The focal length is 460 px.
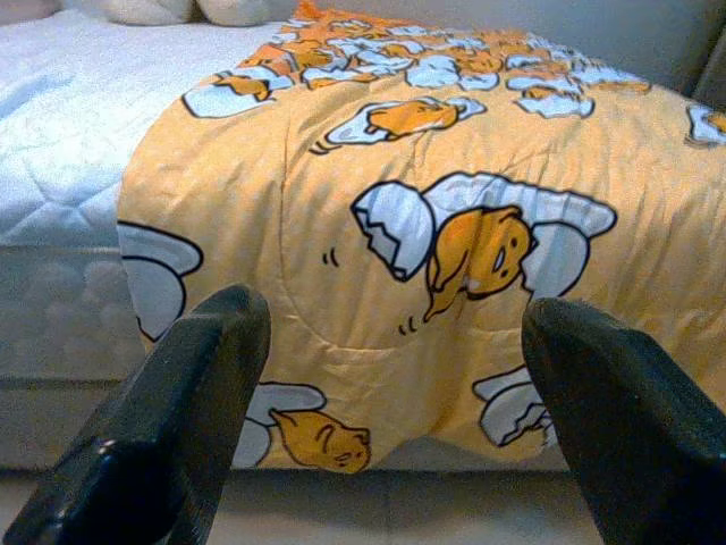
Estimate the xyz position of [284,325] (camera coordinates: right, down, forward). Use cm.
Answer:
(-9.0, 6.8, 54.0)

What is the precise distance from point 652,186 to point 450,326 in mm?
290

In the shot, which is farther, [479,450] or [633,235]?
[479,450]

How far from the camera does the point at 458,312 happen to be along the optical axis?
1.796ft

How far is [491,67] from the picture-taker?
0.918m

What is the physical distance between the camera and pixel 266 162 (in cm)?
52.4

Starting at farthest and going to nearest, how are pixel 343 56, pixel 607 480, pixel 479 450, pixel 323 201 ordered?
pixel 343 56 → pixel 479 450 → pixel 323 201 → pixel 607 480

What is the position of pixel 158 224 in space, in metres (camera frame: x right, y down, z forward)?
(-0.225, -0.048, 0.510)

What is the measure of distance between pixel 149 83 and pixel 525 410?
2.626 feet

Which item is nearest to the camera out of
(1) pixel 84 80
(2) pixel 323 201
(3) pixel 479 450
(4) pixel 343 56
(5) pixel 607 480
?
(5) pixel 607 480

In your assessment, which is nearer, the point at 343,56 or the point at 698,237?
the point at 698,237

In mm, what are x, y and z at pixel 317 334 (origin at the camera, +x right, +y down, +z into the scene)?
(-52, 80, 547)

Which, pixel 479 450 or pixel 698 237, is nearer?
pixel 698 237

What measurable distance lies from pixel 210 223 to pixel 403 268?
0.725 feet

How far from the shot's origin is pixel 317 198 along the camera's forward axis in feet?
1.687

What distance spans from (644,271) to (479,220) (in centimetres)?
21.7

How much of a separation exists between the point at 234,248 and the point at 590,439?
0.477 meters

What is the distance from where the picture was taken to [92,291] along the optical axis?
0.563 metres

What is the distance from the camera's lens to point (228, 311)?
8.4 cm

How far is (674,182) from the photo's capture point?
21.37 inches

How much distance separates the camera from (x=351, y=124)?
594 mm

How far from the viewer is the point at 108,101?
71.0 cm

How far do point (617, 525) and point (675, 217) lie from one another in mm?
572
